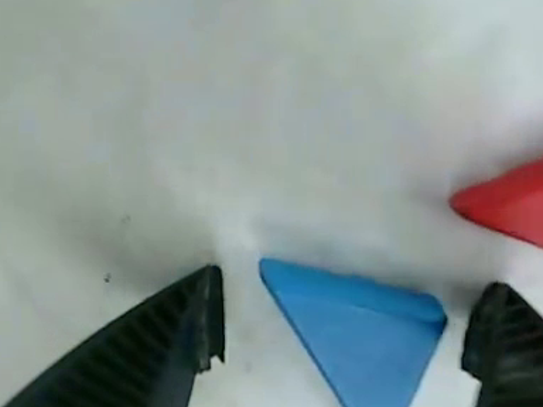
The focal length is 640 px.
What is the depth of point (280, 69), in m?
0.11
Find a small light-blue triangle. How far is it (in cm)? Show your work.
Location: (359, 337)
Opposite edges: (316, 364), (427, 294)
Apparent size = √((427 − 316)² + (364 − 294)²) = 131 px
Real size ≈ 2.5 cm
Depth = focal length × real size ÷ apparent size = 640 × 2.5 ÷ 131 = 12.2 cm
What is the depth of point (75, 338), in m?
0.13
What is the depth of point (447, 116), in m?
0.11
